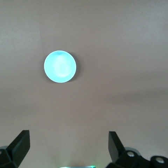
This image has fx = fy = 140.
Q1. Which sits closer to the camera, pixel (129, 24) or pixel (163, 130), in this frame?
A1. Pixel (129, 24).

Q2. What's the length of the vector from the blue bowl at (60, 67) to pixel (132, 26)?
A2. 316 mm.

Q3. How far back from the lens is the blue bowl at (60, 67)?
A3. 542 mm.

Q4. Pixel (6, 34) — depth?
A4. 506 mm.

Q5. Determine whether pixel (136, 111) is positioned at a distance of less than 300 mm from the camera. (yes/no)
A5. No.

